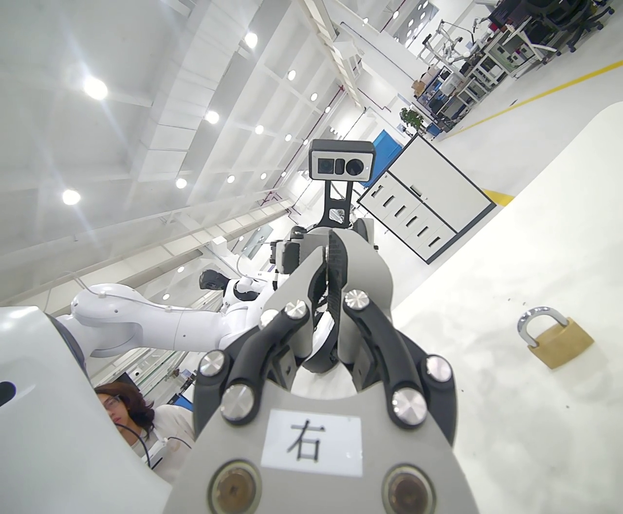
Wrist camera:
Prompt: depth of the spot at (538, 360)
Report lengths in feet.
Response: 0.7

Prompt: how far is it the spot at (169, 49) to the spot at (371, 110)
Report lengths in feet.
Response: 15.8

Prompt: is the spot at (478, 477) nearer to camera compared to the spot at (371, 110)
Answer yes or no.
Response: yes

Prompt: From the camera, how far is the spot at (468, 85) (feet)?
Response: 15.8

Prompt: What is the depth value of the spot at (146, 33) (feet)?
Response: 7.6

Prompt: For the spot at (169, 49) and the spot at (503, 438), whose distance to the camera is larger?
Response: spot at (169, 49)

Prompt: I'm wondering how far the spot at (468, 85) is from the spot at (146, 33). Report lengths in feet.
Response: 19.2

